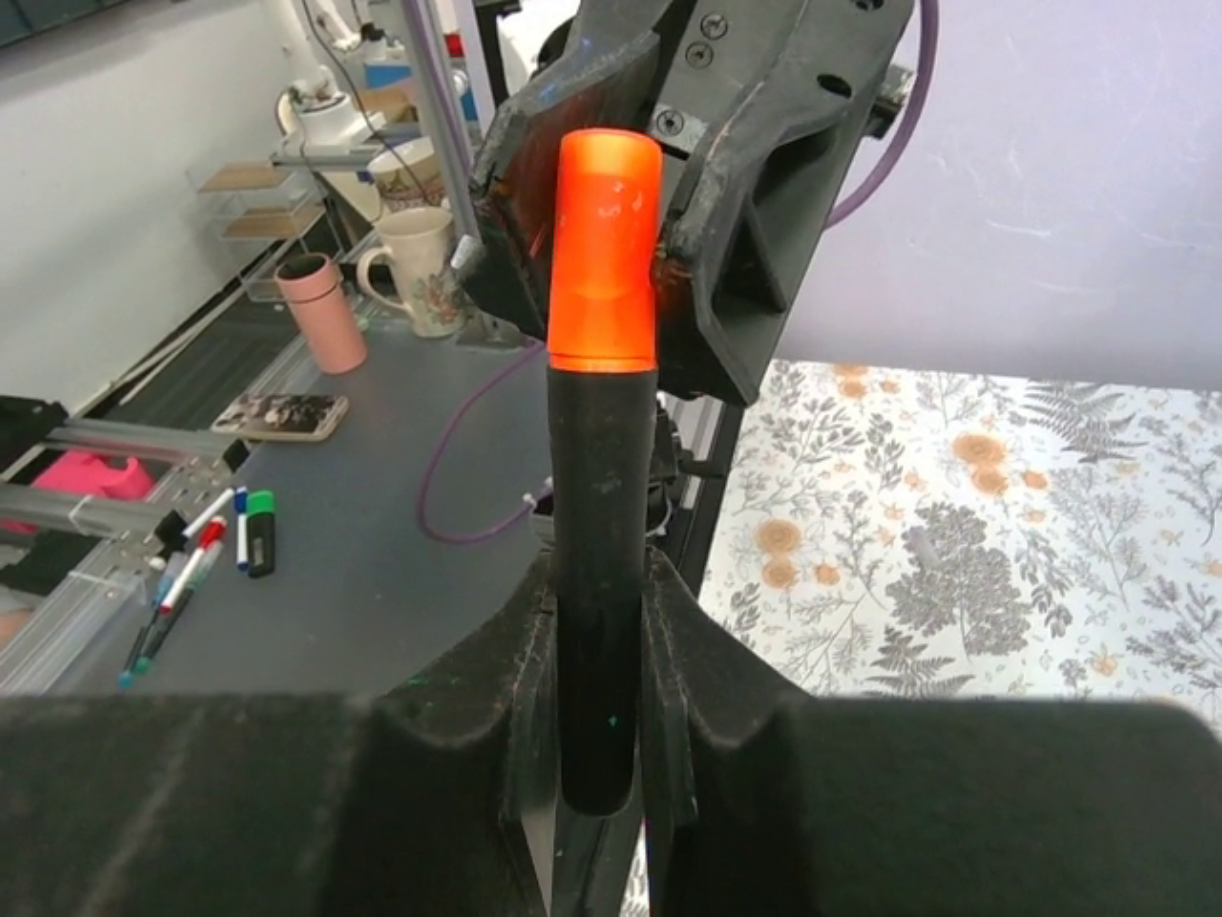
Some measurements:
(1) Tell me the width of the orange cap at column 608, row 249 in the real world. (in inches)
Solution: 0.5 in
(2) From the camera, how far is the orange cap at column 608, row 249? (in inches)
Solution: 3.9 in
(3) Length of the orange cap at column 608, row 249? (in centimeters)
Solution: 3.3 cm
